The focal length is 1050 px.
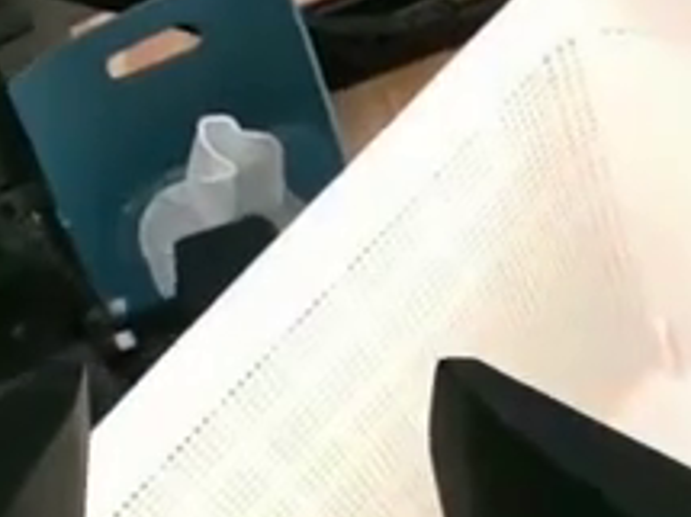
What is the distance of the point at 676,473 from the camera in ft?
0.270

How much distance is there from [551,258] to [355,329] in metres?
0.088

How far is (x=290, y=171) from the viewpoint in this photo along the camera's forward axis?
601 millimetres

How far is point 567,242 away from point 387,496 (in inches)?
4.21

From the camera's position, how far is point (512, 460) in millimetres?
88

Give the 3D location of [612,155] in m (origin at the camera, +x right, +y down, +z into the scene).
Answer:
(0.088, -0.035, 0.369)

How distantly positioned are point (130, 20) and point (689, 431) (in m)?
0.374

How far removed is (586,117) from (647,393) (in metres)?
0.133

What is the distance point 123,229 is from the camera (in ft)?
2.117

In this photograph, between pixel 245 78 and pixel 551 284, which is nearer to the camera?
pixel 551 284

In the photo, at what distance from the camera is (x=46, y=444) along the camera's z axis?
0.082 m

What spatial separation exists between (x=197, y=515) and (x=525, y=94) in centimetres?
16.4

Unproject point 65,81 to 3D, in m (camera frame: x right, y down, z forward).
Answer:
(-0.167, -0.105, 0.605)

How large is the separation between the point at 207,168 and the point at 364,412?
276 mm

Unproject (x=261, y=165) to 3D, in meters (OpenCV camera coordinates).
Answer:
(-0.047, -0.051, 0.570)

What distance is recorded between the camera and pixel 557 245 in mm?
374

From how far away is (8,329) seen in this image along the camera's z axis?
33.0cm

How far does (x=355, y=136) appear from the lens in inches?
24.92

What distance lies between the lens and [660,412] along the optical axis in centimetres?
43.4
